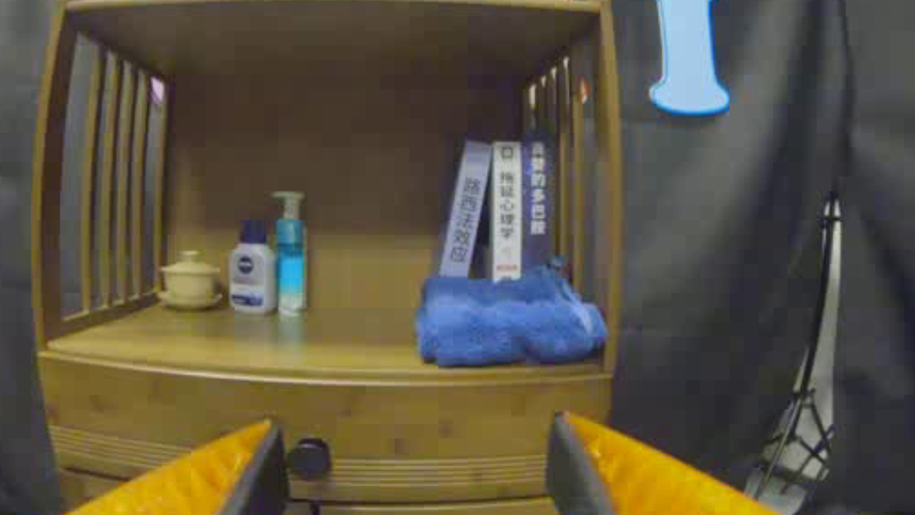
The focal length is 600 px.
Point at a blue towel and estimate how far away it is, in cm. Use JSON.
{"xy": [519, 319], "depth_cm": 52.9}
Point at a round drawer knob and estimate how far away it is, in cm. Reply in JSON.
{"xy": [308, 455], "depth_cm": 45.2}
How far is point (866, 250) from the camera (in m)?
1.00
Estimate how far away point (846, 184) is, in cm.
105.3
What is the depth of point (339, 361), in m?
0.54
